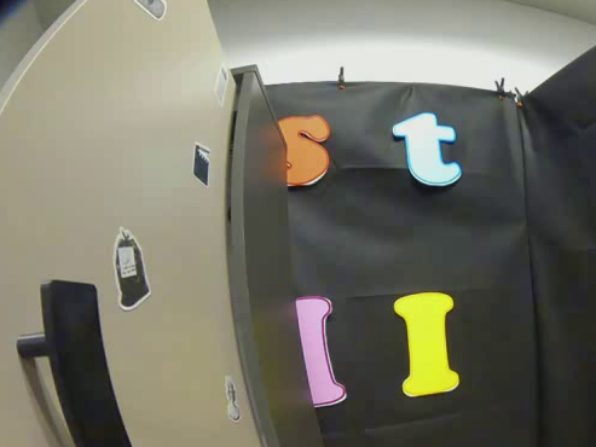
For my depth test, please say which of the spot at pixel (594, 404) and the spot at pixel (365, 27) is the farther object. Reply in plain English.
The spot at pixel (365, 27) is deeper.
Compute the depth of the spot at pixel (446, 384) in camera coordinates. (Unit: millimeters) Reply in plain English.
It's 237 mm away.
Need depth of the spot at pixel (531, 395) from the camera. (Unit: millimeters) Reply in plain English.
Looks like 226 mm.
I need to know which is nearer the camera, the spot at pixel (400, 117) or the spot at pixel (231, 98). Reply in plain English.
The spot at pixel (231, 98) is the nearer one.
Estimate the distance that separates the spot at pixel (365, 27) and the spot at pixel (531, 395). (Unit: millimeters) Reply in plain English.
Around 413 mm.
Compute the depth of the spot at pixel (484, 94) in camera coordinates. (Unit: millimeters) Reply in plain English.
Depth: 313 mm.
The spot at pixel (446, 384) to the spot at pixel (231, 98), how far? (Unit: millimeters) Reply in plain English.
Around 245 mm.
